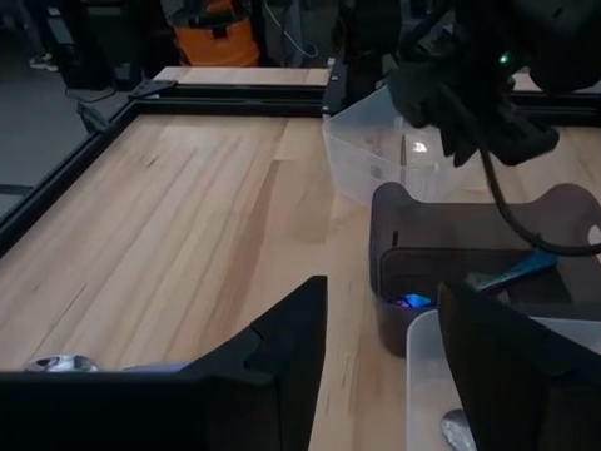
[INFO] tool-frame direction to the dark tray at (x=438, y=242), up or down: down
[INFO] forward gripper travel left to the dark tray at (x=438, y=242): 11.6 inches
